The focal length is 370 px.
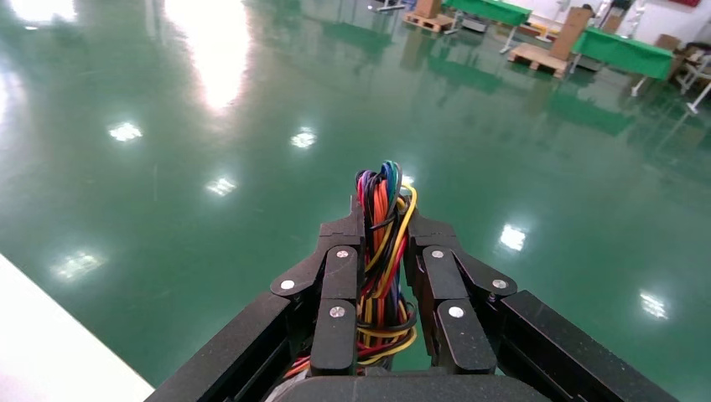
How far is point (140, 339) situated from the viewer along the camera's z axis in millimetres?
1115

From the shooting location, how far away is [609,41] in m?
3.171
